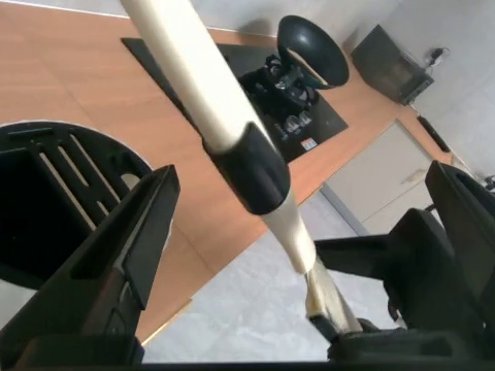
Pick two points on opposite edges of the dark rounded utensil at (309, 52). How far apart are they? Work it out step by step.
True size ≈ 26.3 cm
Endpoints: (279, 22), (341, 84)
Size in the image = √((341 - 279)² + (84 - 22)²) = 88 px
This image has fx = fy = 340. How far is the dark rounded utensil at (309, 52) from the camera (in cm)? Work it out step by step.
Distance from the camera = focal length · true size / size in the image = 340 · 26.3 / 88 = 101.6 cm
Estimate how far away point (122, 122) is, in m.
0.571
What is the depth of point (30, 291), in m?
0.175
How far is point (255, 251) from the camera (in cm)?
169.9
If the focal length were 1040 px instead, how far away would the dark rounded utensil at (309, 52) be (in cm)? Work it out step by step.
Distance from the camera = focal length · true size / size in the image = 1040 · 26.3 / 88 = 310.8 cm
